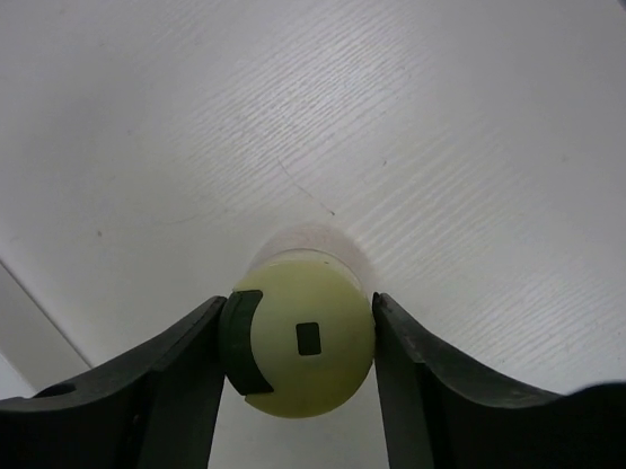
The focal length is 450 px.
Is the cream squeeze bottle at (298, 368) at a shallower depth than pixel (590, 266)?

Yes

Quick one: depth of pixel (323, 133)? (in cm) Answer in a sentence.

It's 23.0 cm away.

What's the depth to pixel (79, 231)? (in cm) Tell me briefly.

Around 23.7 cm.

How far apart, point to point, are pixel (525, 372) and the cream squeeze bottle at (298, 368)? (in cm) Tell me briefly.

Around 16.0 cm.

